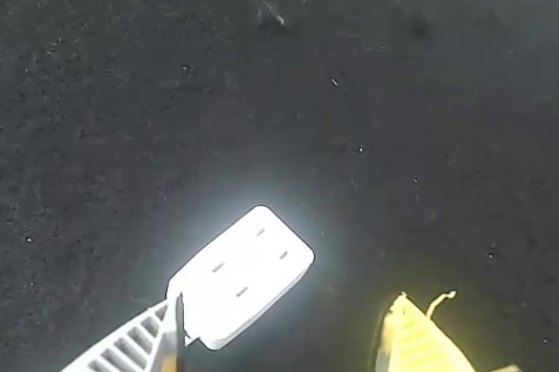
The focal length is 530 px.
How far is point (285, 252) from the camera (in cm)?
18.7
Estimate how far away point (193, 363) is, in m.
0.188
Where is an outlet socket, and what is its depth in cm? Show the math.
Position in the image: (240, 275)
Edge pixels: (204, 246), (263, 312)
Span in the image = sqrt((263 - 204)^2 + (312 - 246)^2) = 89 px
Physical span ≈ 3.1 cm
Distance from the camera = focal length * physical span / span in the image = 530 * 3.1 / 89 = 18.5 cm
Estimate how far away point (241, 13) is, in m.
0.282
